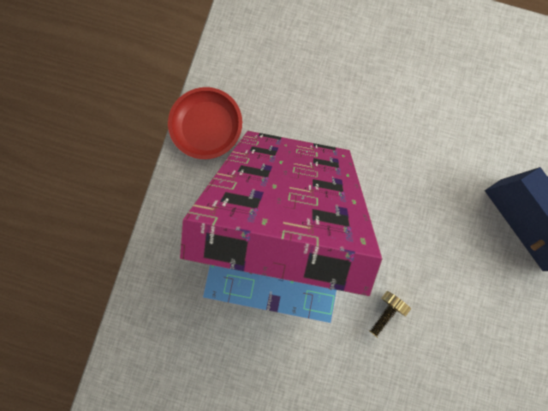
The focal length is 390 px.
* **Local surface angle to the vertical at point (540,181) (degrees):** 90
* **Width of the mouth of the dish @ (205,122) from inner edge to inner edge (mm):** 72
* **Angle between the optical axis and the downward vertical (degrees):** 7
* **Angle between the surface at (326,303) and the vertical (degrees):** 90
